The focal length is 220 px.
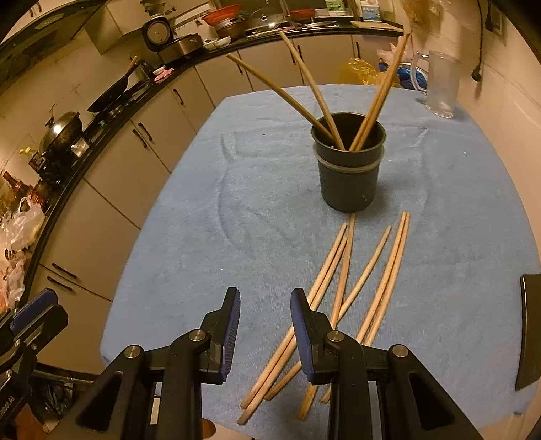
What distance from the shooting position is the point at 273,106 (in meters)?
0.471

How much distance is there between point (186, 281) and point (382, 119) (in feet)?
1.476

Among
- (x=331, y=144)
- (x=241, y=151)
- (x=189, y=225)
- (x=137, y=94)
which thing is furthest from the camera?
(x=137, y=94)

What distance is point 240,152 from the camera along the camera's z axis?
1.284 ft

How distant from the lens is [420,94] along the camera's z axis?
40.1cm

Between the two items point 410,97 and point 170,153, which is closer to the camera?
point 410,97

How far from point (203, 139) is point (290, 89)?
0.274m

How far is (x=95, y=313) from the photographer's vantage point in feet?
2.120

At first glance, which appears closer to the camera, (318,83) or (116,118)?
(116,118)

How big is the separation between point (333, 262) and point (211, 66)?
158.7cm

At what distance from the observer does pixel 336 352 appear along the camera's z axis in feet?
0.221

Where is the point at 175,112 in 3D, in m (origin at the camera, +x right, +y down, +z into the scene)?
(-0.574, -0.678, 1.140)

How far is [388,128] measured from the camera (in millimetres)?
342

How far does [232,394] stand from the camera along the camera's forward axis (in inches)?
6.70

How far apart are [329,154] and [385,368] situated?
0.619 feet

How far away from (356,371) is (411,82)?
3.227 feet

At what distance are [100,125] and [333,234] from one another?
1.201 meters

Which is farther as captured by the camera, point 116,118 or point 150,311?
point 116,118

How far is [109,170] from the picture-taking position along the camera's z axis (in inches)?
29.74

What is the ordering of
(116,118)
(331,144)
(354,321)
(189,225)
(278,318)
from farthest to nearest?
(116,118)
(189,225)
(331,144)
(278,318)
(354,321)

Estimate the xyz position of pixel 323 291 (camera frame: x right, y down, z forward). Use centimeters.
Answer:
(5.6, 7.4, 21.4)

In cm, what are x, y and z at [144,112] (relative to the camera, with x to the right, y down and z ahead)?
(-65.0, -58.4, 90.9)

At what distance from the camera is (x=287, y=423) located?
141 mm
